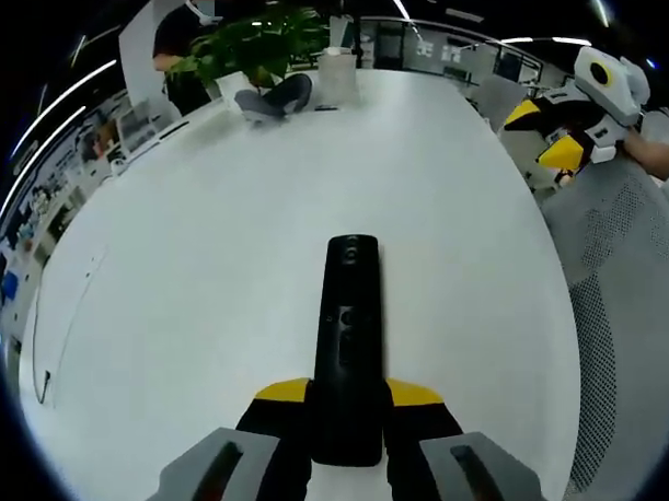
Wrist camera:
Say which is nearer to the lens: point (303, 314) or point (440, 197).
point (303, 314)
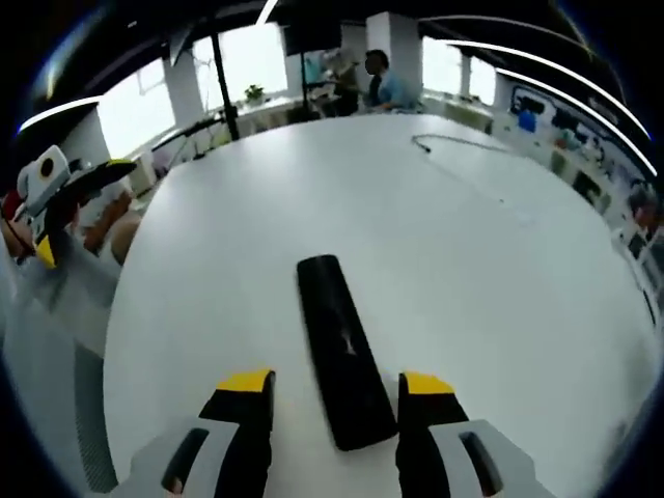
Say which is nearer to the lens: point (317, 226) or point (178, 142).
point (317, 226)
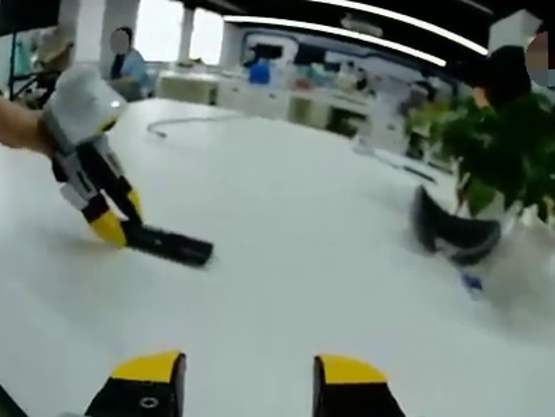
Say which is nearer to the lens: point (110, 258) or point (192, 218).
point (110, 258)
